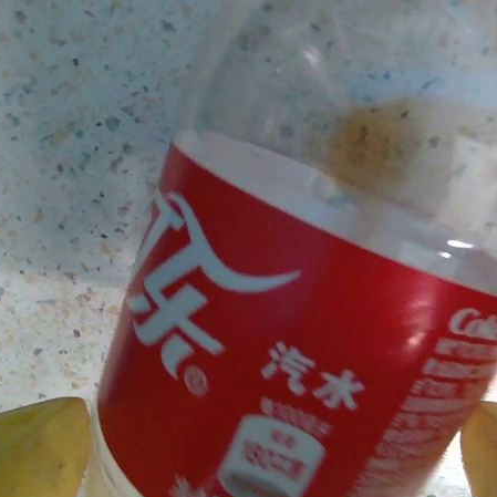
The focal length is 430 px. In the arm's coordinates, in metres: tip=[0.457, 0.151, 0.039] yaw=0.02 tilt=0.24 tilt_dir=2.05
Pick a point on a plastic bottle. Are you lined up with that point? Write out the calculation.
Plastic bottle: pixel (289, 366)
Where the gripper would land: (284, 368)
Offset right in the image ≈ 0.006 m
Offset up in the image ≈ 0.030 m
Image right, in the arm's axes = (cos(yaw), sin(yaw)) = (cos(0.02), sin(0.02)) = (1.000, 0.020)
Image up, in the arm's axes = (-sin(yaw), cos(yaw)) = (-0.020, 1.000)
Move = offset right × image right + offset up × image up = 0.006 × (1.000, 0.020) + 0.030 × (-0.020, 1.000) = (0.005, 0.030) m
New position = tip + move = (0.457, 0.151) + (0.005, 0.030) = (0.462, 0.181) m
Length of the move = √(0.005² + 0.030²) = 0.030 m
Lined up (within 0.02 m)? 0.030 ≥ 0.02, so no
